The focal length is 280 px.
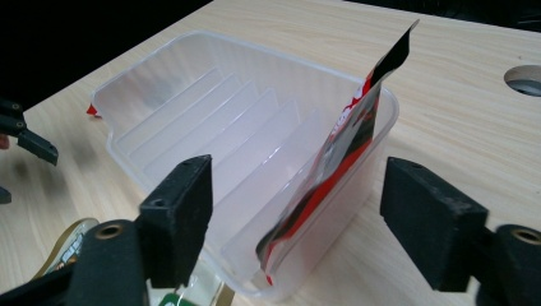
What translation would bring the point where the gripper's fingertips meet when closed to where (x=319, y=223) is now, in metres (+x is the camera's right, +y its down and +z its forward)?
(0.019, 0.033, 0.041)

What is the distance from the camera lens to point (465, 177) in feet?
0.72

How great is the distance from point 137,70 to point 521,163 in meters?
0.34

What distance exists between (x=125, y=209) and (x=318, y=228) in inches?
8.13

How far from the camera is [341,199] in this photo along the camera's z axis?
16.6 cm

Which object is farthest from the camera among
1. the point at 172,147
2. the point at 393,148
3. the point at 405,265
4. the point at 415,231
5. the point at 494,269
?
the point at 393,148

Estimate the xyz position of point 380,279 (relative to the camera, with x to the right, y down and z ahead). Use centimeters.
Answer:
(7.5, 8.6, 18.7)

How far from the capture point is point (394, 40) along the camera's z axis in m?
0.35

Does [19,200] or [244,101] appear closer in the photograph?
[244,101]

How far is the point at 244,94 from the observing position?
0.846ft

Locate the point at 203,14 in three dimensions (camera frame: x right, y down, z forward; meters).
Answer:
(-0.131, -0.273, 0.545)

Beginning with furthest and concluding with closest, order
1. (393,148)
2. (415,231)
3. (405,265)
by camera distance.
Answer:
(393,148) → (405,265) → (415,231)

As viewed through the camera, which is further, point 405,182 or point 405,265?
point 405,265

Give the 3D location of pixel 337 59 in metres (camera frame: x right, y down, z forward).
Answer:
(0.087, -0.120, 0.356)

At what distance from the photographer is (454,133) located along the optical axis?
0.25 meters

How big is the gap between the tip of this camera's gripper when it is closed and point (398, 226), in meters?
0.04

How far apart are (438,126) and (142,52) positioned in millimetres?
473

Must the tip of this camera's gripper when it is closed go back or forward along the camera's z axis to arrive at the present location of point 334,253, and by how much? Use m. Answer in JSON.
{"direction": "forward", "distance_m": 0.092}

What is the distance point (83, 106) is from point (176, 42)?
238mm

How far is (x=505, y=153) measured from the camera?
22.6cm

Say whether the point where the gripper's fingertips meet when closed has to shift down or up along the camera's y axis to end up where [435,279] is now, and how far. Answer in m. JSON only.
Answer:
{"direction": "down", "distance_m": 0.027}

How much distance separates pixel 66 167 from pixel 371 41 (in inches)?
16.38

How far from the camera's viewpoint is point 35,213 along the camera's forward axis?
0.30 metres

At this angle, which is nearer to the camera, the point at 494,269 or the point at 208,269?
the point at 494,269

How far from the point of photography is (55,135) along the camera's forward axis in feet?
1.26

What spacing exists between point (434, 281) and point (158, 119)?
24.7 cm

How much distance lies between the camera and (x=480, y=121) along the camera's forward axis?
25.0 centimetres
